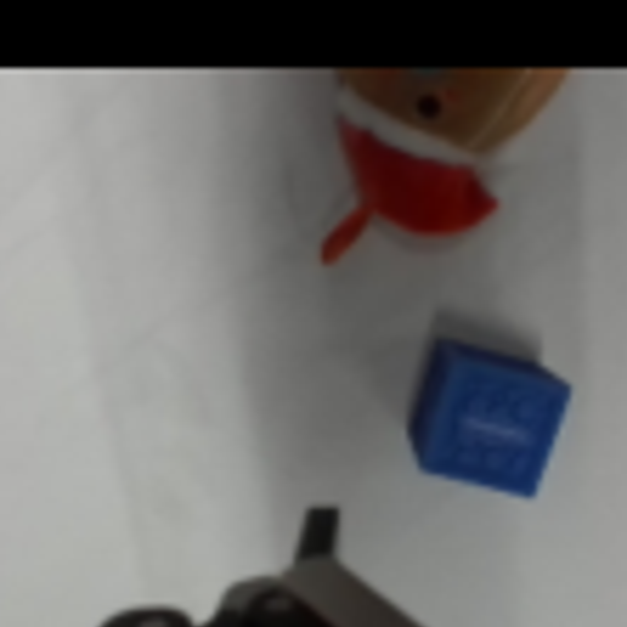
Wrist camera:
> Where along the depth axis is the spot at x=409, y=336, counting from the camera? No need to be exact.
about 34 cm
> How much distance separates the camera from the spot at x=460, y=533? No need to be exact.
about 35 cm
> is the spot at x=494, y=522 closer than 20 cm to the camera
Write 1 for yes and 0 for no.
0
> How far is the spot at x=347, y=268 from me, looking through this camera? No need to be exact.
about 34 cm
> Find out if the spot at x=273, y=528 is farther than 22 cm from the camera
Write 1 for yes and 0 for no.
1
